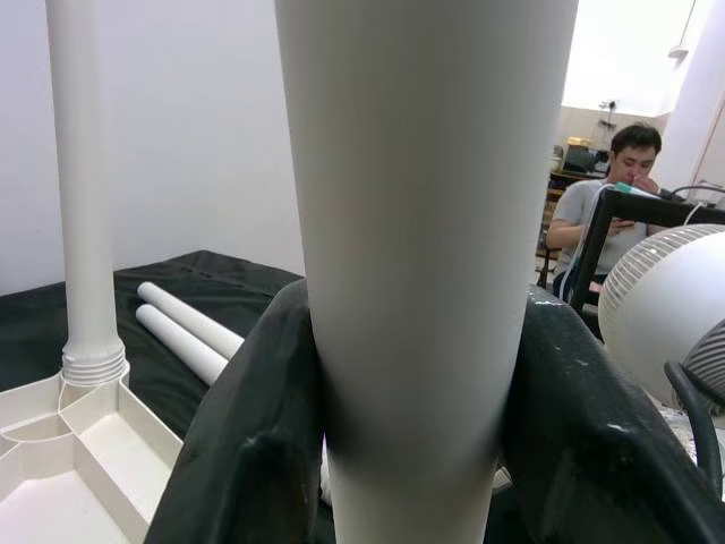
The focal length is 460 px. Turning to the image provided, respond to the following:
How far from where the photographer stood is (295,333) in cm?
6.8

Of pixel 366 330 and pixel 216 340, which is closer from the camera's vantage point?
pixel 366 330

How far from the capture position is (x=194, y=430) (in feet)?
0.20

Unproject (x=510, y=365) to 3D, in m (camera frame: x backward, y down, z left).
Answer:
(-0.066, 0.014, -0.021)

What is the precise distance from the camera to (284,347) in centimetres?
6.5

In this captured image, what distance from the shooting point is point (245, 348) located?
0.07 m

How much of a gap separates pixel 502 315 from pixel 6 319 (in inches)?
24.51

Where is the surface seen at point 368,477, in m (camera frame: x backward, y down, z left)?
(-0.072, 0.033, 0.000)

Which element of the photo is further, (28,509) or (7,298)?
(7,298)

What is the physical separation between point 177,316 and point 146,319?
3.5 cm

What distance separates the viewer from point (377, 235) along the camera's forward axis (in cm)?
5.5

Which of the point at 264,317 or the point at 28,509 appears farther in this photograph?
the point at 28,509

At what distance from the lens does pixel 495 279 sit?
5.8 centimetres

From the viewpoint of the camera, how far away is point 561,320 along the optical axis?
2.68 inches

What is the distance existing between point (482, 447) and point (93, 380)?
423 mm

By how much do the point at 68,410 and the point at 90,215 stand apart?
0.524ft

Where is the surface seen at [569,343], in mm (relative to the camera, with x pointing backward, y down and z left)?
(-64, 10, -28)

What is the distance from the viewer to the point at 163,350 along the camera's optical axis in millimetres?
512

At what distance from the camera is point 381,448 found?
6.8cm

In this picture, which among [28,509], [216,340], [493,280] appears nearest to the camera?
[493,280]

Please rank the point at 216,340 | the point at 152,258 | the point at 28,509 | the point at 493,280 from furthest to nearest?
the point at 152,258
the point at 216,340
the point at 28,509
the point at 493,280

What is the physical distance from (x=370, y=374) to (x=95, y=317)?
1.343 feet
